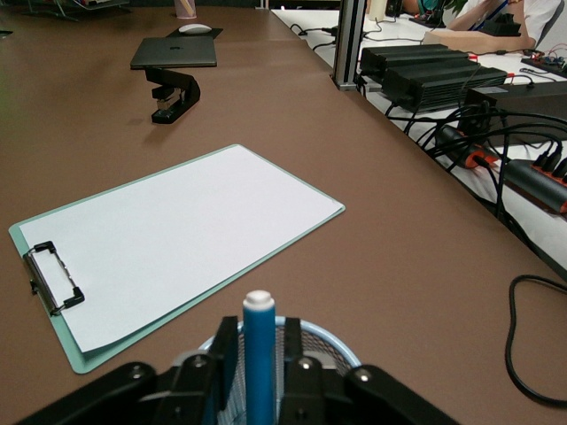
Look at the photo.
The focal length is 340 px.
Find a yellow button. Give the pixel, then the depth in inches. I'd need a view that shows the yellow button, and this one doesn't.
